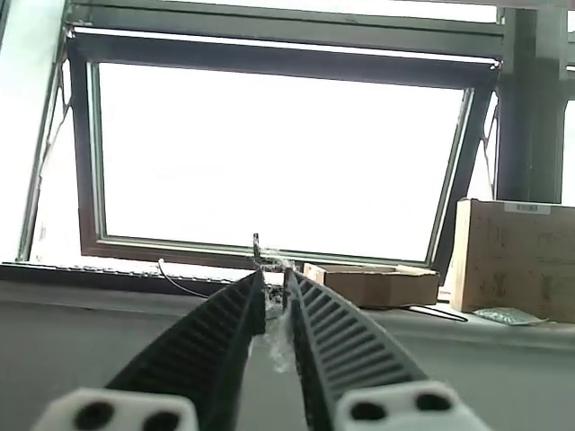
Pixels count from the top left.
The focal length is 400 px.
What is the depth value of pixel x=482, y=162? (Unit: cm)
97.9 cm
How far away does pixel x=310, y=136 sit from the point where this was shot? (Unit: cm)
102.3 cm
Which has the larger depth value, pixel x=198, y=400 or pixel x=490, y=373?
pixel x=490, y=373
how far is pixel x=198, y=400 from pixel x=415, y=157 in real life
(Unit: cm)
100.3 cm
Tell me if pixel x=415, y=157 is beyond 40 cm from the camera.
yep
